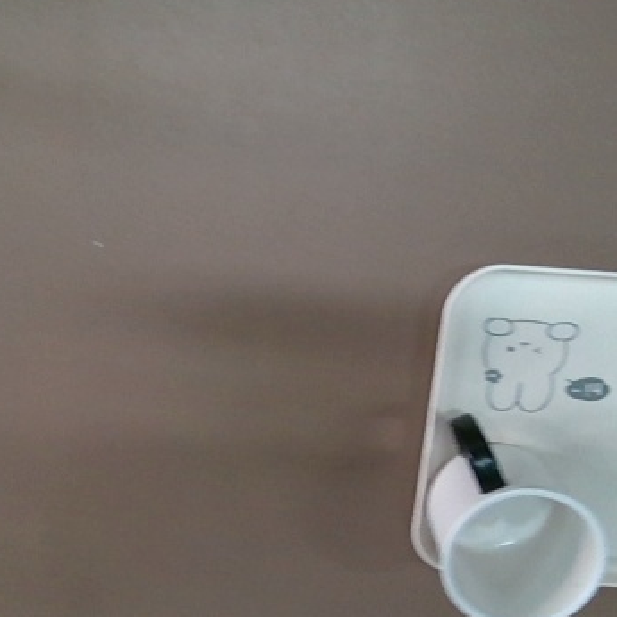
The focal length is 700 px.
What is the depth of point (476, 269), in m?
0.434
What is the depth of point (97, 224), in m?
0.445
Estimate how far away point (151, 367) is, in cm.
47.3
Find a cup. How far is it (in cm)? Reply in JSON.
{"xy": [523, 549], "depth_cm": 48.6}
